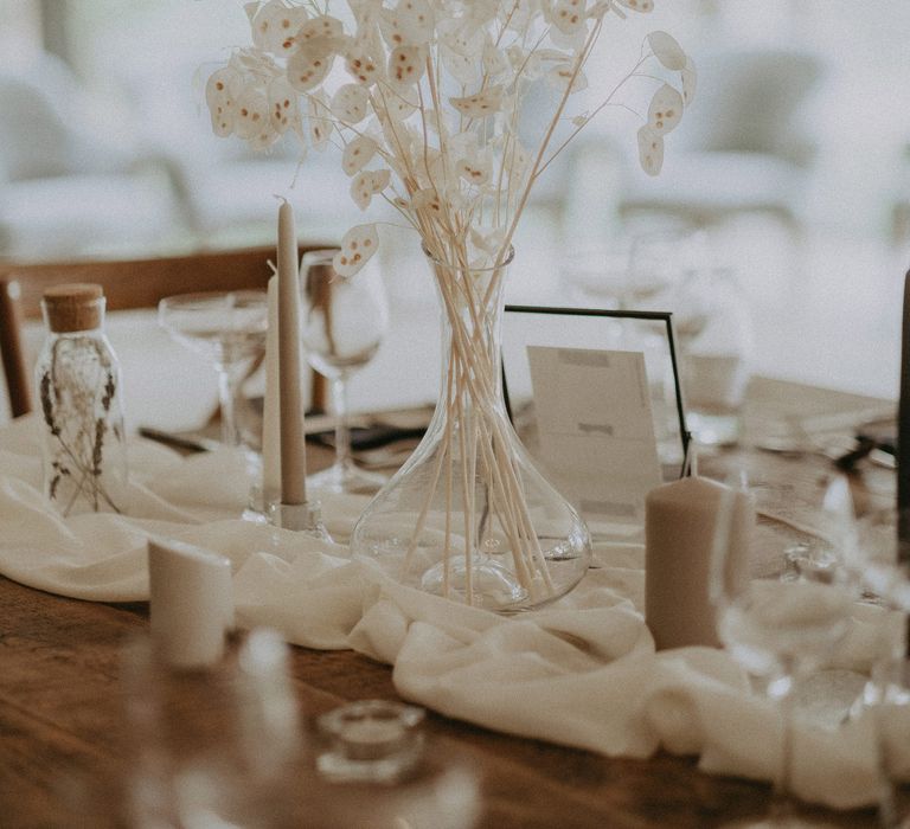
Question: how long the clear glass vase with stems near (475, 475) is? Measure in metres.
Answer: 0.24 m.

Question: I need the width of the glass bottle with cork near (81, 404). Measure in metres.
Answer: 0.06 m.

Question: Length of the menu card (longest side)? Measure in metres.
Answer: 0.15 m.

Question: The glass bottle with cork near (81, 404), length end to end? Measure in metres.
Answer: 0.18 m.

